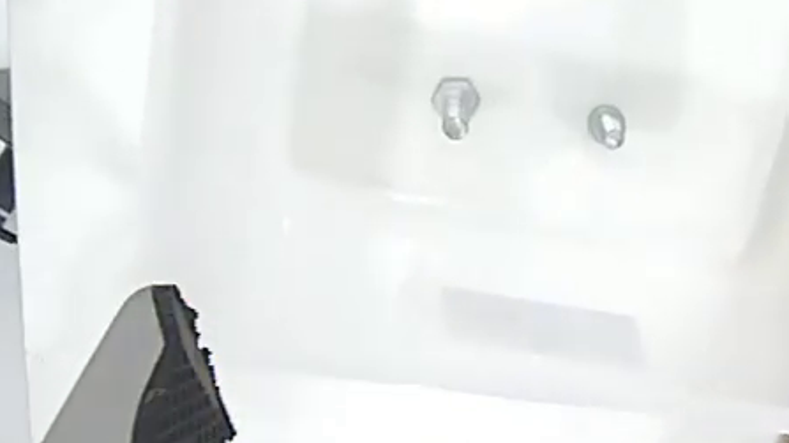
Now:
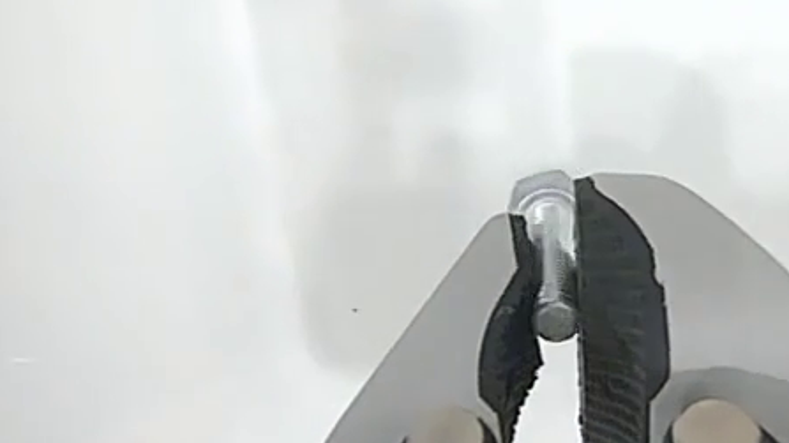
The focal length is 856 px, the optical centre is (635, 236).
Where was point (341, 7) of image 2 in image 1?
out of view
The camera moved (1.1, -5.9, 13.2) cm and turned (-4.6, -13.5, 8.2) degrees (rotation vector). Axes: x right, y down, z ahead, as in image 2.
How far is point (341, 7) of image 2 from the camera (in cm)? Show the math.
In image 1: out of view, so can't triangulate
Depth ~ 13.7 cm
